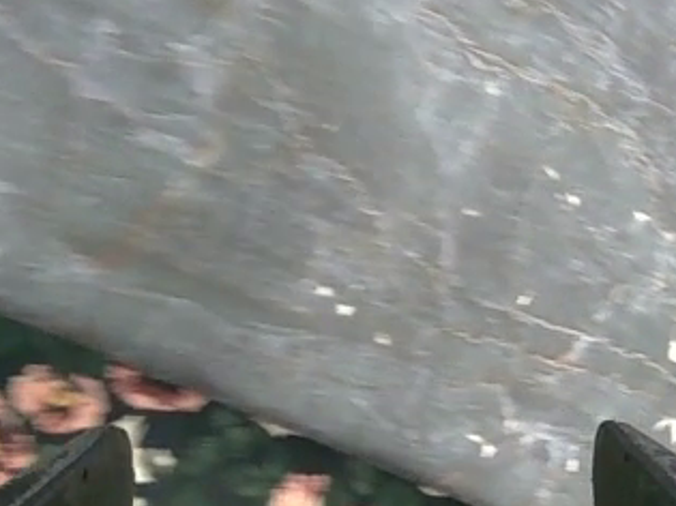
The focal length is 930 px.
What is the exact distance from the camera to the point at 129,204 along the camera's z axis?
21.1 cm

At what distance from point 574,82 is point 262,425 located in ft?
0.426

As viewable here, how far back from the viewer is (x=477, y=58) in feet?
0.816

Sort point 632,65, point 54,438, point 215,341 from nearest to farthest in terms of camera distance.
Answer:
point 54,438, point 215,341, point 632,65

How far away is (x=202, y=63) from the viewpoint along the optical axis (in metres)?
0.217

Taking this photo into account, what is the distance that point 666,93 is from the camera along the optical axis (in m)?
0.278

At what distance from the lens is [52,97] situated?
0.667 feet

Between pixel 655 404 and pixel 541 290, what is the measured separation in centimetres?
5.8

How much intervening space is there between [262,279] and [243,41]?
0.183 feet

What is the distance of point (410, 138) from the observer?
0.241 metres

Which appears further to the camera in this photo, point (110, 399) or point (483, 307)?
point (483, 307)

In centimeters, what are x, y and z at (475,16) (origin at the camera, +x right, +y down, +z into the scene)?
(3.6, -6.2, 24.8)

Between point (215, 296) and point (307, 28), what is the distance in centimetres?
6.8

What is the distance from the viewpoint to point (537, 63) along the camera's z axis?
25.7 centimetres

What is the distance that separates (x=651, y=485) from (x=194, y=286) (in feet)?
0.422

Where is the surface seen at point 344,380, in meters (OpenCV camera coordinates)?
(0.002, 0.033, 0.235)

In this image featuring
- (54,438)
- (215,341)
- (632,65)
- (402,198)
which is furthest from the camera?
(632,65)

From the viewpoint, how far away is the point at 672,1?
27.7 cm

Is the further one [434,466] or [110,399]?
[434,466]

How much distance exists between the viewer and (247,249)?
0.223 metres

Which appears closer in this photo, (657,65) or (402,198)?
(402,198)

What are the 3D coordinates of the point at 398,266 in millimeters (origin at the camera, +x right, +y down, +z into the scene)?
(16, 4, 241)
